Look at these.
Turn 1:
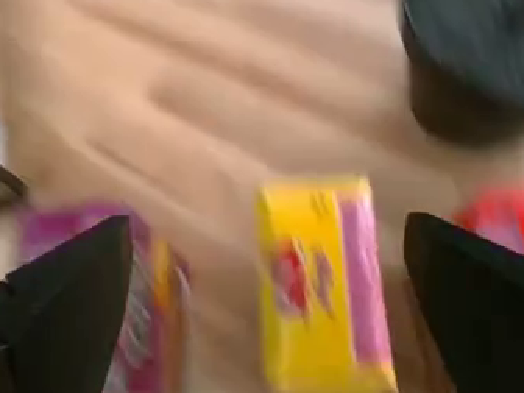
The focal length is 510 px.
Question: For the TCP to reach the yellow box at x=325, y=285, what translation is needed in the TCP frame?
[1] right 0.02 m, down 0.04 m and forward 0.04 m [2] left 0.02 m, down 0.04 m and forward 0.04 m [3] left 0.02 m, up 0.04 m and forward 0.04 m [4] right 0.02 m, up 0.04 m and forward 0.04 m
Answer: 1

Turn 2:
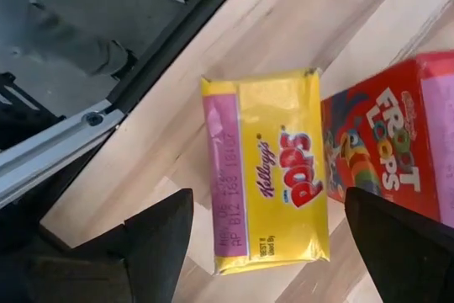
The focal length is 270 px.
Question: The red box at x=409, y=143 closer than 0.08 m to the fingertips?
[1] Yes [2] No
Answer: 1

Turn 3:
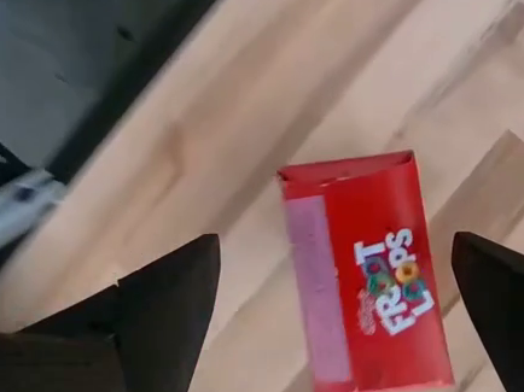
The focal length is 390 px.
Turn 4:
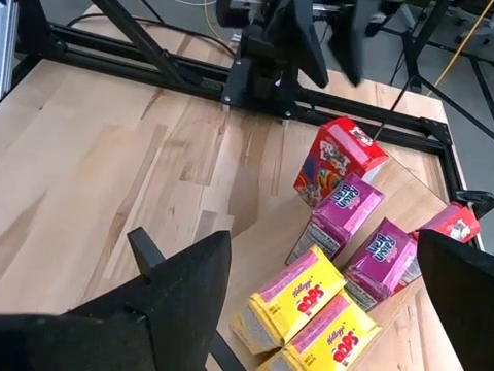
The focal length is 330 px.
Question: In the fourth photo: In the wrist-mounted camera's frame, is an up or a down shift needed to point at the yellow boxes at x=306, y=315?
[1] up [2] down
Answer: 2

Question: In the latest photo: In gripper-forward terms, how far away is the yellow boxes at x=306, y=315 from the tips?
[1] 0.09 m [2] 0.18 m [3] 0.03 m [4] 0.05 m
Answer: 1

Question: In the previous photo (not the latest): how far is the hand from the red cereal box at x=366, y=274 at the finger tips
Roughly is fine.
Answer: 0.01 m

